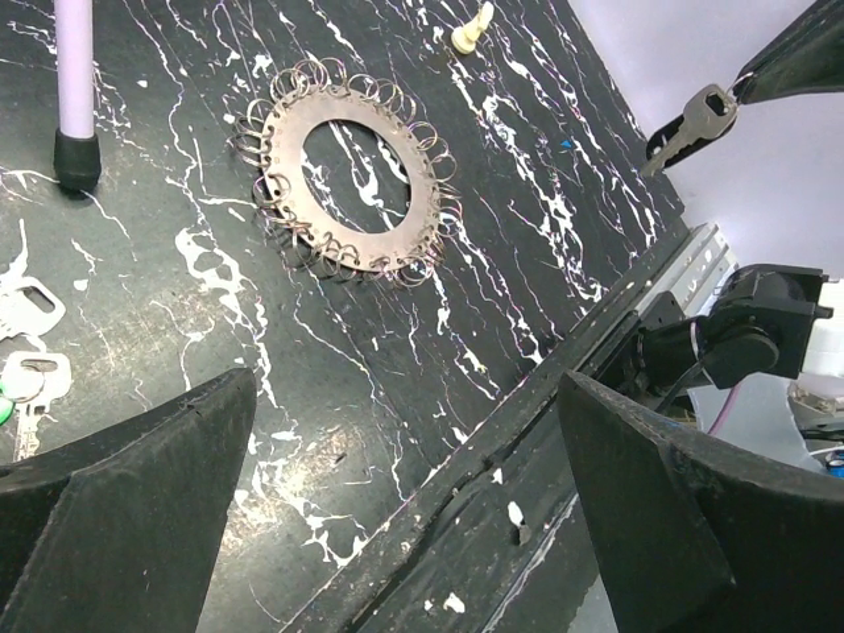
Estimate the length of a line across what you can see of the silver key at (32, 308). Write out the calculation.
Actual size ≈ 2.7 cm
Edge pixels: (32, 277), (32, 334)
Apparent size = 334 - 277 = 57 px
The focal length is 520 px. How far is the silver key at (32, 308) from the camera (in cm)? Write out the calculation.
Distance = focal length · actual size / apparent size = 520 · 2.7 / 57 = 24.6 cm
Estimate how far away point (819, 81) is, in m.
0.231
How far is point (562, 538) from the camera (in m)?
0.376
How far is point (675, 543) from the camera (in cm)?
8.5
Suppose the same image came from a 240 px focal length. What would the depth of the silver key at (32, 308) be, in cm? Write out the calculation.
Distance = focal length · actual size / apparent size = 240 · 2.7 / 57 = 11.4 cm
